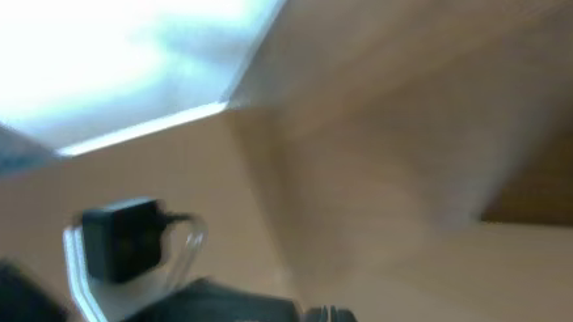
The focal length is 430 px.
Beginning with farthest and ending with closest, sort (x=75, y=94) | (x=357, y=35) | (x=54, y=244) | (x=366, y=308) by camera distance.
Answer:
(x=54, y=244)
(x=75, y=94)
(x=366, y=308)
(x=357, y=35)

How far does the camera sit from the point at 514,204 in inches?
10.12

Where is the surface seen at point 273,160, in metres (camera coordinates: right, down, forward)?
(-0.021, -0.001, 0.778)

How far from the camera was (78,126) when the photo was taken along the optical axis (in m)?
0.818

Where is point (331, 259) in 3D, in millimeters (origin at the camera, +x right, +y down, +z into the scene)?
(71, 155, 660)

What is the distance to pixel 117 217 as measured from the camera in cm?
24.7

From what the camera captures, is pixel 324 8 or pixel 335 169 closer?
pixel 324 8

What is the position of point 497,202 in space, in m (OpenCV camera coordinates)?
(0.142, 0.028, 0.272)

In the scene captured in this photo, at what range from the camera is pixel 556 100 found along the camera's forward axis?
206mm

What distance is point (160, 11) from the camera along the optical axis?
444 mm

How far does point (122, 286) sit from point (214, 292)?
2.19 inches

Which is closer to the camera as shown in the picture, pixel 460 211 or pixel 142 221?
pixel 142 221

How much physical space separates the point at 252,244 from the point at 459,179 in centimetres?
76.8

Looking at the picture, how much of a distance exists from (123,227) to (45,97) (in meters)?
0.422

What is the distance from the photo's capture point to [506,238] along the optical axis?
0.273 m

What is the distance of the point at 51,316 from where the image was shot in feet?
0.918

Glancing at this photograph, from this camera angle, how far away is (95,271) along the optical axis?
24.6 cm

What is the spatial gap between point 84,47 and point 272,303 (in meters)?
0.376

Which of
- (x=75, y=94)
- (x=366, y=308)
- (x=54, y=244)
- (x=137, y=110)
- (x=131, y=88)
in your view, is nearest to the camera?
(x=366, y=308)

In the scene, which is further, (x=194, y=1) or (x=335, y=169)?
(x=335, y=169)

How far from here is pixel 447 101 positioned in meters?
0.285

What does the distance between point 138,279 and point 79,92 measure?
0.440 metres

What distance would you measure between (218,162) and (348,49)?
0.671 meters
